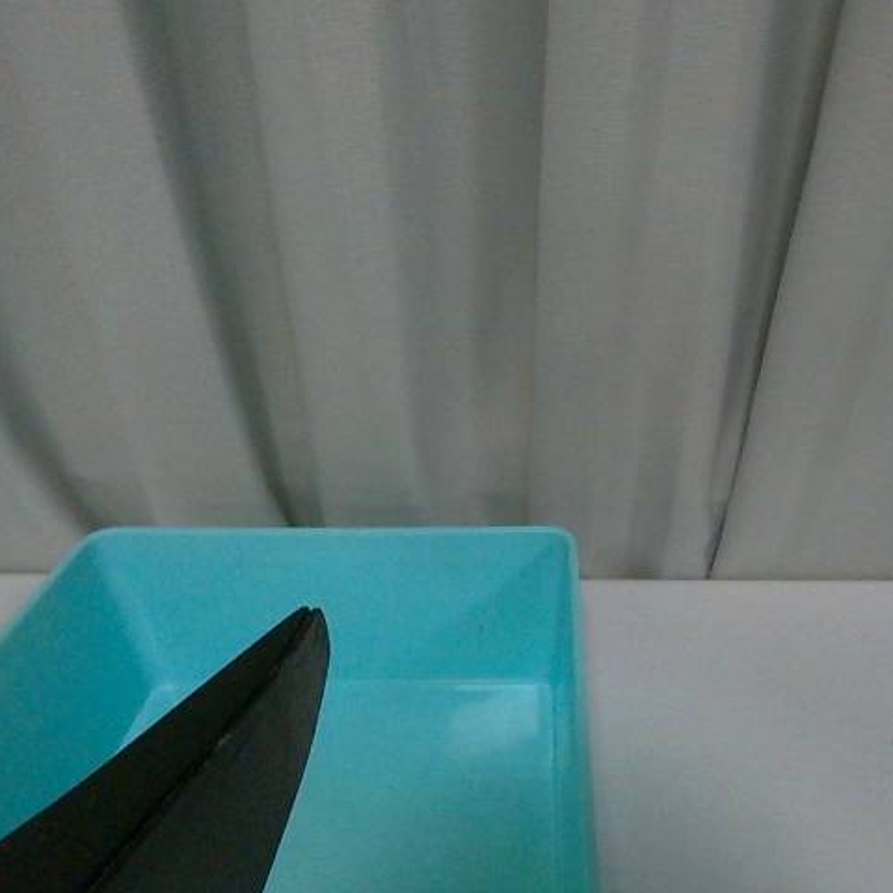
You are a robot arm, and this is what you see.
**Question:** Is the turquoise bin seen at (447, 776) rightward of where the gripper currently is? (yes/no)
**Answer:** No

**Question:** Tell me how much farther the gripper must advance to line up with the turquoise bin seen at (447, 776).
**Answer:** Roughly 6.5 inches

